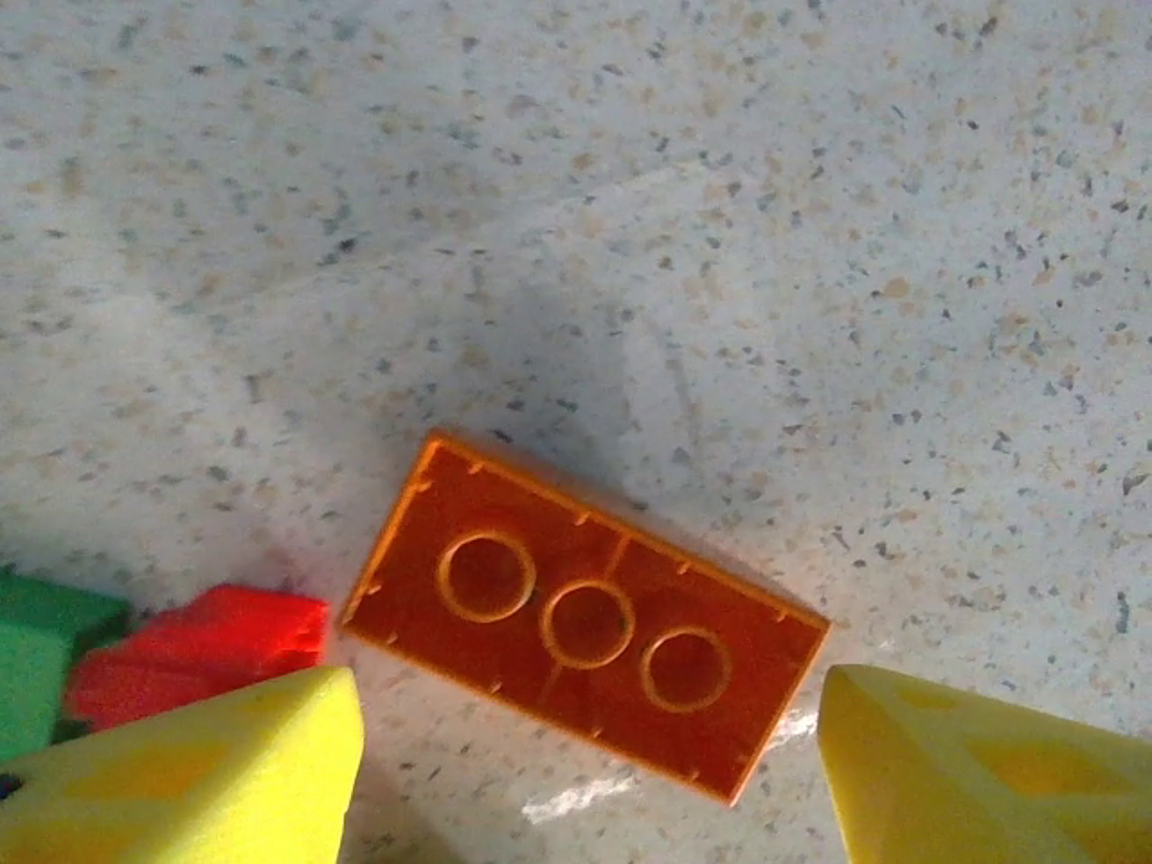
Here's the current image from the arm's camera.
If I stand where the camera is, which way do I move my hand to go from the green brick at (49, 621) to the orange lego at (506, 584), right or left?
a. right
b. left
a
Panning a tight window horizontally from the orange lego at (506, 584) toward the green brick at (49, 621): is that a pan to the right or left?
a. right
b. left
b
